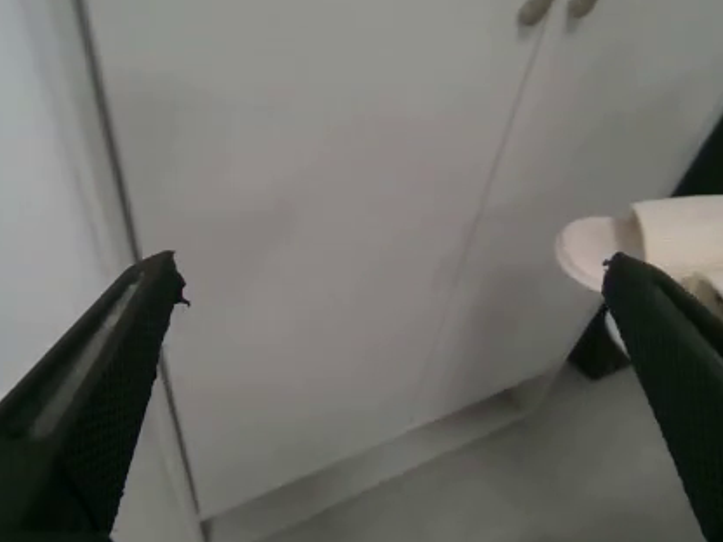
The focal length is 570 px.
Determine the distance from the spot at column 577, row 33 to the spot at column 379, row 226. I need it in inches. It's about 6.1 inches.
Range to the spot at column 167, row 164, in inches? The depth is 8.7 inches.
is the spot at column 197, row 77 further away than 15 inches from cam Nope
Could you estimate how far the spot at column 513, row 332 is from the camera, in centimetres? About 54.0 centimetres.
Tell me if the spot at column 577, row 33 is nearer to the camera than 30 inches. Yep
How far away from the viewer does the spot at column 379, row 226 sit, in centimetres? About 32.5 centimetres.
